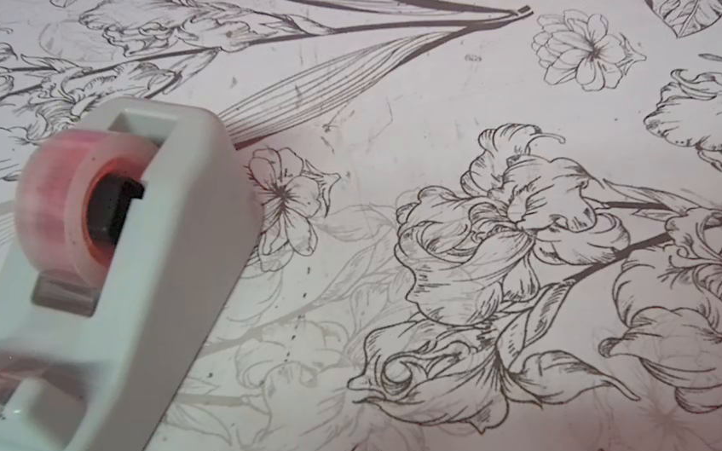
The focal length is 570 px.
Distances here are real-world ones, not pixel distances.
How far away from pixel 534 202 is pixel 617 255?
0.126ft

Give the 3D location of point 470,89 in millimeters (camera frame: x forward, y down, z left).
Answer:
(278, -62, -55)

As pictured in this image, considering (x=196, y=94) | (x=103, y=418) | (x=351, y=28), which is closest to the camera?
(x=103, y=418)

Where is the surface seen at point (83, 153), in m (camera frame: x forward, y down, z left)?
(0.182, -0.020, 0.081)

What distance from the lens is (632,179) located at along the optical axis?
23.3 cm

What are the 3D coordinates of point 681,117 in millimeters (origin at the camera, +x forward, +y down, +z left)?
(254, -47, -150)

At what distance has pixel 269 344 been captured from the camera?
20.4 cm

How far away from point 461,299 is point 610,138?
0.351 ft

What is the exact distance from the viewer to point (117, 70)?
31.1 cm

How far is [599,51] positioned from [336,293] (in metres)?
0.186

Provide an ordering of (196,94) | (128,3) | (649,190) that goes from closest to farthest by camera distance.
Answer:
(649,190) < (196,94) < (128,3)

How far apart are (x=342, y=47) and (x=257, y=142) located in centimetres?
7.5

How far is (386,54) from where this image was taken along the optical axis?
0.302 metres

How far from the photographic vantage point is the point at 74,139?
18.7cm

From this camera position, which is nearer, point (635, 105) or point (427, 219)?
point (427, 219)

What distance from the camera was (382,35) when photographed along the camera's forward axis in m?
0.312

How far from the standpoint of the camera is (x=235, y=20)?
0.332 meters

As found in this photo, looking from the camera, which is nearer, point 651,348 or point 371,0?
point 651,348

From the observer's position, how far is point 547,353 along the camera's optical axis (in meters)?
0.190

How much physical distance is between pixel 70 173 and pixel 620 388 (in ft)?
0.596

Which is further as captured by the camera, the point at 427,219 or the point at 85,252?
the point at 427,219

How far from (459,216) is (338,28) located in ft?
0.459

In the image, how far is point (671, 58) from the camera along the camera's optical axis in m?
0.279
